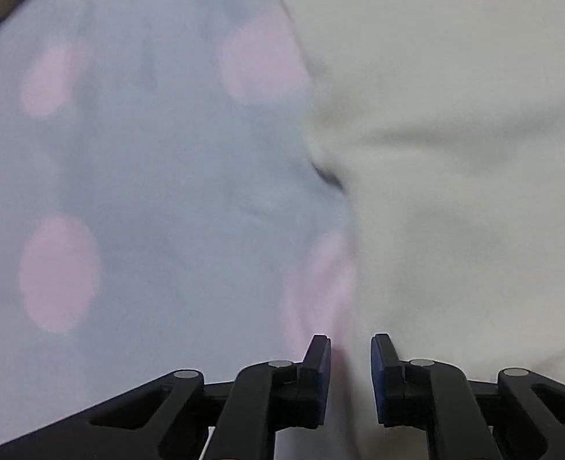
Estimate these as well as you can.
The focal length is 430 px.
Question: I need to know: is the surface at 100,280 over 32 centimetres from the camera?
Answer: No.

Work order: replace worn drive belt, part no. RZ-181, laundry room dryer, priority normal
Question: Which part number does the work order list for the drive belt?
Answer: RZ-181

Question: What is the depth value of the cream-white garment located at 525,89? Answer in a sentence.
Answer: The cream-white garment located at 525,89 sits about 18.9 centimetres away.

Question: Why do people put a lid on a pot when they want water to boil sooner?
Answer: The lid traps heat and steam, so the water warms up faster.

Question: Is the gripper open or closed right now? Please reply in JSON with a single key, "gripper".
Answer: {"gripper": "open"}

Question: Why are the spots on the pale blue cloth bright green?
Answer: They're pink, not green.

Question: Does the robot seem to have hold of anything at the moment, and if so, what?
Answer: Nothing clearly held; cream cloth is near the fingertips.

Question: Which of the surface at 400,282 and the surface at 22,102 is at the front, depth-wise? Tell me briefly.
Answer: The surface at 400,282, I think.

